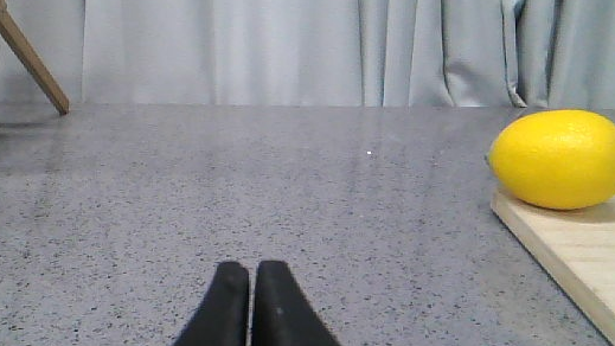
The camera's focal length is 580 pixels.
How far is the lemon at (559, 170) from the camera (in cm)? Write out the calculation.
Real size ≈ 6.5 cm
Edge pixels: (559, 110), (559, 209)
Size in the image = 209 − 110 = 99 px
Depth = focal length × real size / size in the image = 580 × 6.5 / 99 = 38.1 cm
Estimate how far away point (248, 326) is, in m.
0.102
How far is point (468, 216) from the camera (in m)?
0.431
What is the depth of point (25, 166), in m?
0.547
